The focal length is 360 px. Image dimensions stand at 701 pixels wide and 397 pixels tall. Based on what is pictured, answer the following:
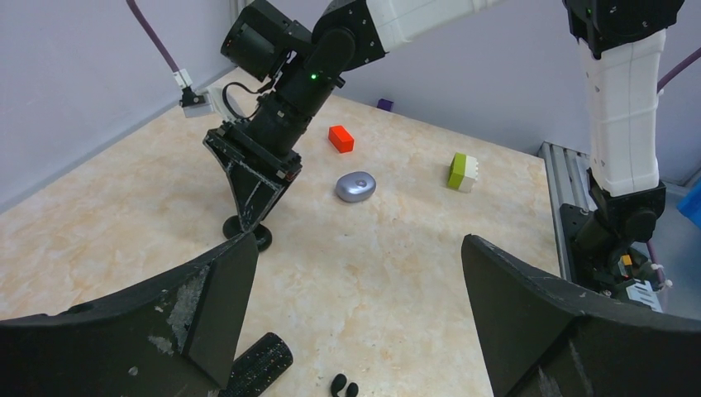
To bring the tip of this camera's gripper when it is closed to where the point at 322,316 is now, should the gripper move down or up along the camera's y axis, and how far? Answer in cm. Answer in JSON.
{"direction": "down", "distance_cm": 11.3}

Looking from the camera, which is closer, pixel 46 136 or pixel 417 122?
pixel 46 136

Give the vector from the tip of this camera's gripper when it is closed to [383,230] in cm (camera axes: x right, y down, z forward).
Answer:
(3.9, 2.6, 36.6)

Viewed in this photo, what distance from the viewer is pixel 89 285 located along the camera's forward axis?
38.6cm

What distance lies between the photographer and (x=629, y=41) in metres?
0.31

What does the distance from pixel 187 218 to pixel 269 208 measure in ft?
0.45

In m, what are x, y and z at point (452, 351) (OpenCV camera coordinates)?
(0.107, 0.169, 0.395)

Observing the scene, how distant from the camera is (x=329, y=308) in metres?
0.41

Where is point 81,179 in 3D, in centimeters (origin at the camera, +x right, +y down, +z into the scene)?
(-38.7, -2.7, 49.7)

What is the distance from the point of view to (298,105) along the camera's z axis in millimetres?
383

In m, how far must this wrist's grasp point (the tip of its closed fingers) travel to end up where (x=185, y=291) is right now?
0.07

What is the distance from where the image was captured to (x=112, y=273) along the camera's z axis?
0.40m

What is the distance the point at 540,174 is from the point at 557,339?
0.69m

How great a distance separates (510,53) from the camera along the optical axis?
0.70 metres

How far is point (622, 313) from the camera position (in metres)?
0.07

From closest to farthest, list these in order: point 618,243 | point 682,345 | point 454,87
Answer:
point 682,345, point 618,243, point 454,87

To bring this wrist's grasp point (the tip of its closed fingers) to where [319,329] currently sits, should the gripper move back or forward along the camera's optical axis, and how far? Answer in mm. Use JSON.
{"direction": "forward", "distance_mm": 241}

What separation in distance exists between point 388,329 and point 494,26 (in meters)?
0.59

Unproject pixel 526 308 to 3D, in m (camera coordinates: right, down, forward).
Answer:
(0.043, 0.028, 0.090)

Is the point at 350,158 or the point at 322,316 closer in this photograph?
the point at 322,316

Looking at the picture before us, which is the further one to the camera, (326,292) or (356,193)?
(356,193)

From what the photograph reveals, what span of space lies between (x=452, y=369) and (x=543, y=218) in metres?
0.33

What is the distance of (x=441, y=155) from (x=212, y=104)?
1.406 ft

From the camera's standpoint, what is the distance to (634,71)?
33.6 centimetres

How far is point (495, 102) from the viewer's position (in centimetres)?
76.5

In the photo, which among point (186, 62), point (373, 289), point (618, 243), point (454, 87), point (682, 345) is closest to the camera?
point (682, 345)

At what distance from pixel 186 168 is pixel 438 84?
53.7 centimetres
